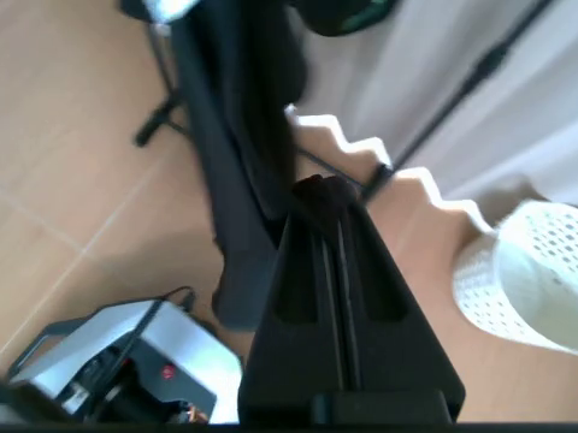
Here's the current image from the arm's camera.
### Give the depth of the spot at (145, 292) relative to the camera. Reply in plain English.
In camera coordinates, the spot at (145, 292) has a depth of 123.2cm.

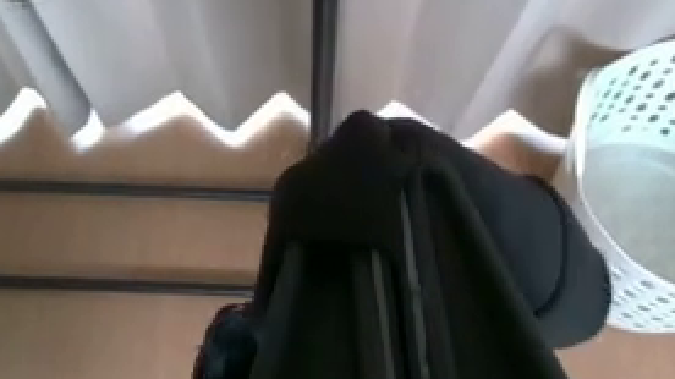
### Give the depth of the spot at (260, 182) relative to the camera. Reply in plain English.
In camera coordinates, the spot at (260, 182) has a depth of 136.3cm.

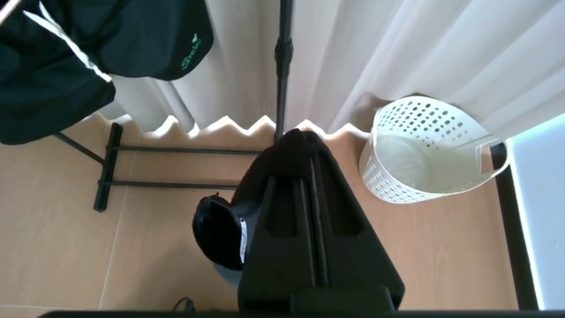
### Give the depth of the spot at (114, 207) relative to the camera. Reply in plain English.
In camera coordinates, the spot at (114, 207) has a depth of 123.3cm.

